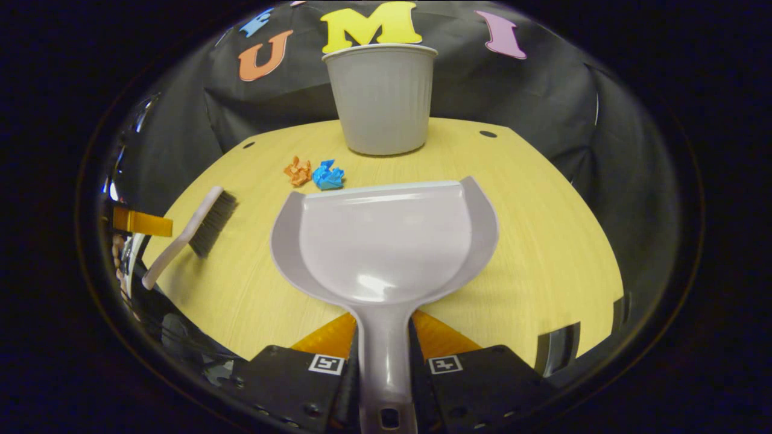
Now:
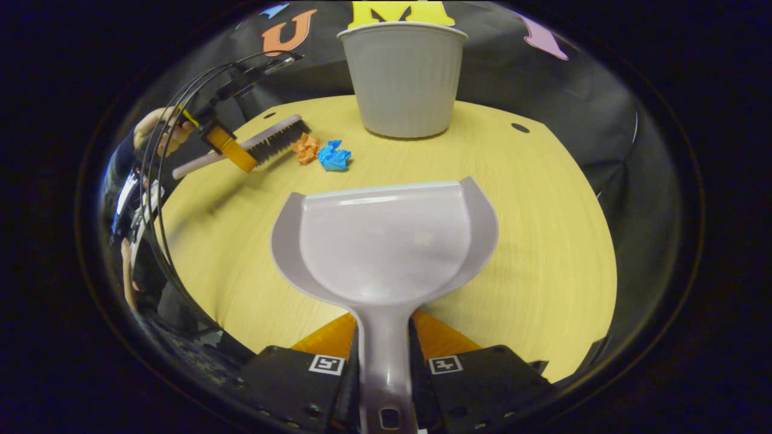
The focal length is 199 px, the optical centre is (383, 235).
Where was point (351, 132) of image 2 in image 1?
[337, 154]
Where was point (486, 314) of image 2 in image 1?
[505, 292]
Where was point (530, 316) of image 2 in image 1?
[543, 287]
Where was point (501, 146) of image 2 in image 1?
[475, 152]
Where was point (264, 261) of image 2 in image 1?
[274, 279]
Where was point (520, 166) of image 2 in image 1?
[495, 167]
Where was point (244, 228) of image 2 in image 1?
[244, 250]
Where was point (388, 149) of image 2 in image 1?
[376, 166]
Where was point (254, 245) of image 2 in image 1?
[259, 266]
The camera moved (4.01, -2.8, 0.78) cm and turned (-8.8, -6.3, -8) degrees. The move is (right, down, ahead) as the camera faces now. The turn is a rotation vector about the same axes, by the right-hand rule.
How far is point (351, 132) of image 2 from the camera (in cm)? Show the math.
Match in image 1: (337, 154)
Lens distortion: too large to triangulate
Depth by eye ≈ 36.4 cm
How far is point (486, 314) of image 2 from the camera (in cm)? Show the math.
Match in image 1: (505, 292)
Lens distortion: too large to triangulate
Depth by eye ≈ 16.8 cm
